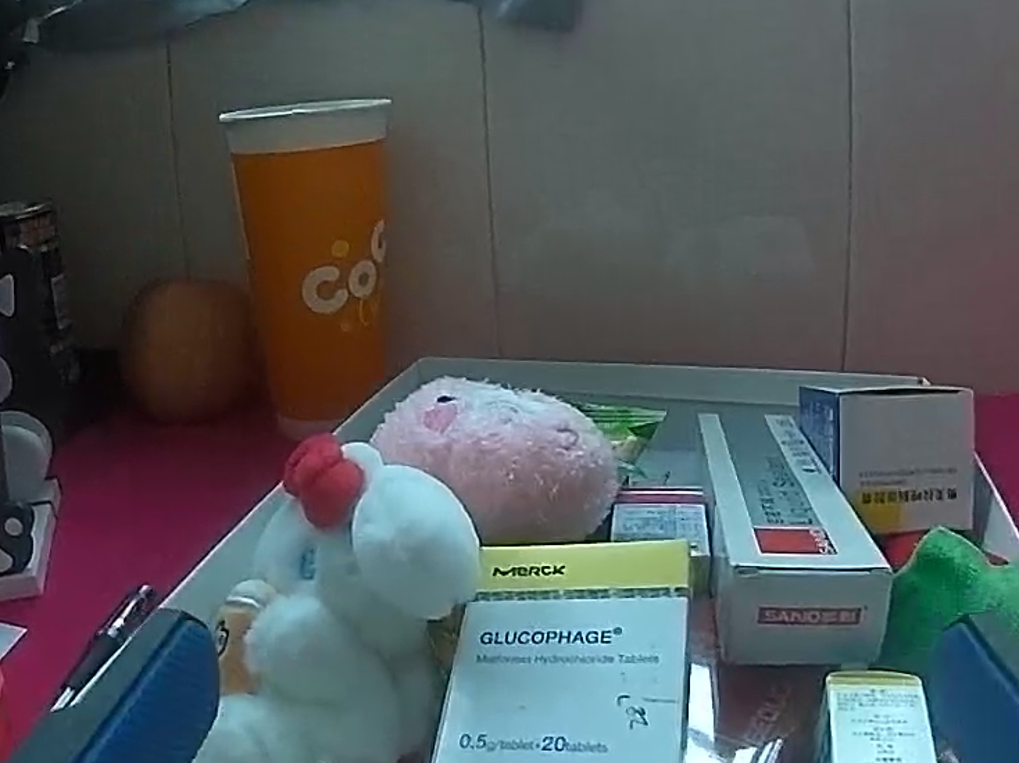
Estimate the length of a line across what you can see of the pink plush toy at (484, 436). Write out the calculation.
Actual size ≈ 6.7 cm
Edge pixels: (423, 386), (597, 528)
Size in pixels = √((597 - 423)² + (528 - 386)²) = 225 px
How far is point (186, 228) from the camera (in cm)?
48.1
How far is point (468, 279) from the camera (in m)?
0.474
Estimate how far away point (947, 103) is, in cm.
41.6
